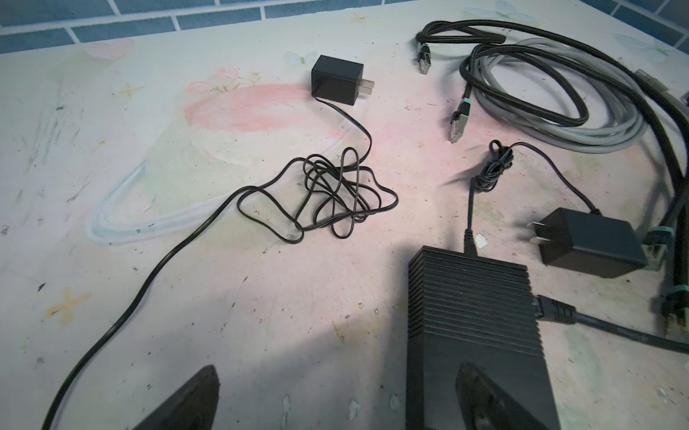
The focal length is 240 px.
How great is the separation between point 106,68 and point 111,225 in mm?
219

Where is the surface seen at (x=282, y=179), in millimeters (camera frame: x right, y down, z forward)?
(-46, -45, 210)

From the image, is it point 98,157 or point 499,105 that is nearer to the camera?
point 98,157

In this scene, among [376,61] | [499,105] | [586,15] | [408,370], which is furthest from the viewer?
[586,15]

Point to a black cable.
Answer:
(555,311)

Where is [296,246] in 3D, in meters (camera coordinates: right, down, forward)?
(-0.029, 0.009, 0.180)

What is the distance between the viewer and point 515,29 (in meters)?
0.381

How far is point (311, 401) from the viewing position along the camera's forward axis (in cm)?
13.5

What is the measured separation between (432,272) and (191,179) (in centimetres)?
20.3

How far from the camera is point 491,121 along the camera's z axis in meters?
0.267

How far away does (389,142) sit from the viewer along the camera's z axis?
241 millimetres

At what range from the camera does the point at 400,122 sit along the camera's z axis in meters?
0.257

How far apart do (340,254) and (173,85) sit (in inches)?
10.50

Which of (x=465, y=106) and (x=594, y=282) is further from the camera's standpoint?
(x=465, y=106)

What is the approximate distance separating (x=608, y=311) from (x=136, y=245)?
33.9 cm

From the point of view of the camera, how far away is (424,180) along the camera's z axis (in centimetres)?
21.9

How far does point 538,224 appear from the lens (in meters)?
0.184

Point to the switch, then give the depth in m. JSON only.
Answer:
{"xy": [474, 316], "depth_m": 0.136}

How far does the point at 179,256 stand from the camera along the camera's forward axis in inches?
6.77
